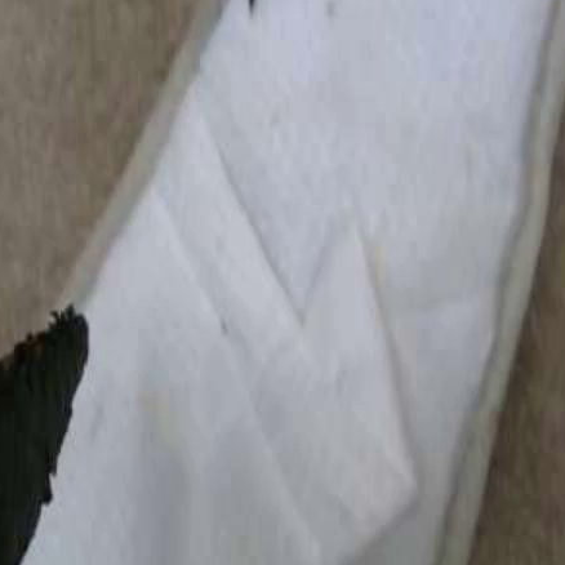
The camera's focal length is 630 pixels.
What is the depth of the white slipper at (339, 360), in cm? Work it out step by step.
Physical size ≈ 11.0 cm
Edge pixels: (75, 277), (495, 410)
Apparent size = √((495 - 75)² + (410 - 277)²) = 441 px
Distance from the camera = focal length · physical size / apparent size = 630 · 11.0 / 441 = 15.7 cm
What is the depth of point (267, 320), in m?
0.16
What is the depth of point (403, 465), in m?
0.15
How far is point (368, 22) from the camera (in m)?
0.16
